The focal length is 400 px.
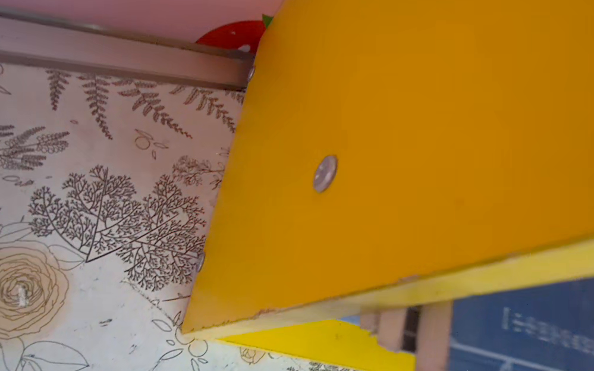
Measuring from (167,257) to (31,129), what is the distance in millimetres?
89

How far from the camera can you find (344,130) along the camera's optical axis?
0.119 m

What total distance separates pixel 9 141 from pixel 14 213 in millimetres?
34

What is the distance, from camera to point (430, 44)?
0.299 ft

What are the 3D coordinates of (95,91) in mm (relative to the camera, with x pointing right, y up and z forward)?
(-110, 48, 240)

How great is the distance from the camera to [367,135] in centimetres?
10.5

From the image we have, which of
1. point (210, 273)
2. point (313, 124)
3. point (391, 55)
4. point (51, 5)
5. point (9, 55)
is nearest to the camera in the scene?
point (391, 55)

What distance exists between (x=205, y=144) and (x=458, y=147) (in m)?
0.207

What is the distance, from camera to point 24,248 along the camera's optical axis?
7.95 inches

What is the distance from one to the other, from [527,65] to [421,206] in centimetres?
2.9

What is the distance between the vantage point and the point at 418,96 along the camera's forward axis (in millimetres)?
88

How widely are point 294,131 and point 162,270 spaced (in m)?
0.114

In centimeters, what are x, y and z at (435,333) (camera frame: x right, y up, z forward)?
(3.0, -3.0, 8.1)

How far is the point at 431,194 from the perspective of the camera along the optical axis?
0.240 feet

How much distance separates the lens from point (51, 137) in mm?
222

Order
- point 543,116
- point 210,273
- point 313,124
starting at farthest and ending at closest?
point 210,273
point 313,124
point 543,116

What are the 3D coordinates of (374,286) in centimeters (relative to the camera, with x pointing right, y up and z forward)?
(1.6, -2.0, 8.0)

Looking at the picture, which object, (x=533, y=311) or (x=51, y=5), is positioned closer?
(x=533, y=311)

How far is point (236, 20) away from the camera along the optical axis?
0.286m

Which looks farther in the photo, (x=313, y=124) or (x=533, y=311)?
(x=313, y=124)

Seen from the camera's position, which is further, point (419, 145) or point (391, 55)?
point (391, 55)

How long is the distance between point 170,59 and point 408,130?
0.754 feet

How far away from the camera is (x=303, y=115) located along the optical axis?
0.515 feet
